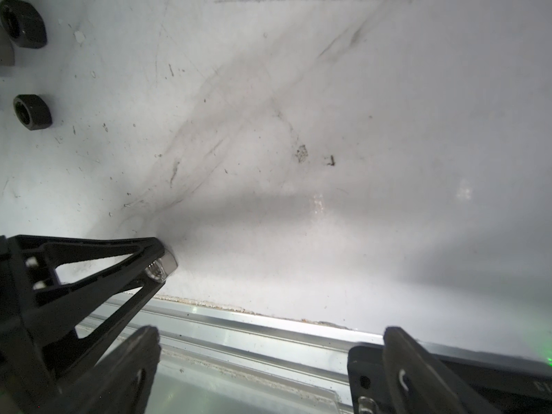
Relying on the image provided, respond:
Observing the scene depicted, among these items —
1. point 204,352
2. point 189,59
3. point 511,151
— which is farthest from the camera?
point 204,352

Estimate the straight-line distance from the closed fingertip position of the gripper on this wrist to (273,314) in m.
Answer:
0.07

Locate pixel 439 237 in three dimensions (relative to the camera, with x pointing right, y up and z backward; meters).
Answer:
(0.071, -0.012, -0.102)

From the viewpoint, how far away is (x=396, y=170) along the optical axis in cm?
9.8

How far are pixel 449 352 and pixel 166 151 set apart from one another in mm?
187

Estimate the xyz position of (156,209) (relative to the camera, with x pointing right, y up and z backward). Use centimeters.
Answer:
(-8.5, -0.2, -16.4)

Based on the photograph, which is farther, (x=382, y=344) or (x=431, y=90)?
(x=382, y=344)

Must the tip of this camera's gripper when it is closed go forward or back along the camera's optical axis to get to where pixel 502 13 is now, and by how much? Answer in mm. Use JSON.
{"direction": "back", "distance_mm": 24}

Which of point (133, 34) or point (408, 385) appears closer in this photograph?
point (408, 385)

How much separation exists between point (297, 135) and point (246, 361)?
175 mm

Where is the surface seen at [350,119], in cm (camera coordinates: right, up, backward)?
(3.1, 3.4, -9.7)

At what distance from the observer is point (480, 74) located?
7.8cm

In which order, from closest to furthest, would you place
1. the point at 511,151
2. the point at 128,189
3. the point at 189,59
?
the point at 511,151
the point at 189,59
the point at 128,189

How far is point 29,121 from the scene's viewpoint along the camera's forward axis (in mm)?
168

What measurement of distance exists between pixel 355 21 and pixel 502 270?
10.9cm

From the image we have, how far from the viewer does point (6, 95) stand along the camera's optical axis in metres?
0.18

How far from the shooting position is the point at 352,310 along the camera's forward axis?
133 mm

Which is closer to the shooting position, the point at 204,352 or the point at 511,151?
the point at 511,151

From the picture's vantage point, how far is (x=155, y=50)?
118 mm

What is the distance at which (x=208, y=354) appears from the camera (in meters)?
0.21

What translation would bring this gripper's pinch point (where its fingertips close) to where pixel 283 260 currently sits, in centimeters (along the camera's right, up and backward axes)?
(0.5, 2.1, -4.3)

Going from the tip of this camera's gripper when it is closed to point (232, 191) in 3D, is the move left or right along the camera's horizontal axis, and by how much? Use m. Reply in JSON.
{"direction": "left", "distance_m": 0.024}

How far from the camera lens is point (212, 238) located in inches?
6.07

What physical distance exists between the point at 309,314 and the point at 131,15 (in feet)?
0.60

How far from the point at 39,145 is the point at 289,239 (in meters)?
0.22

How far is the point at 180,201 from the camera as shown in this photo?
0.500ft

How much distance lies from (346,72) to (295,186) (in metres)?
0.05
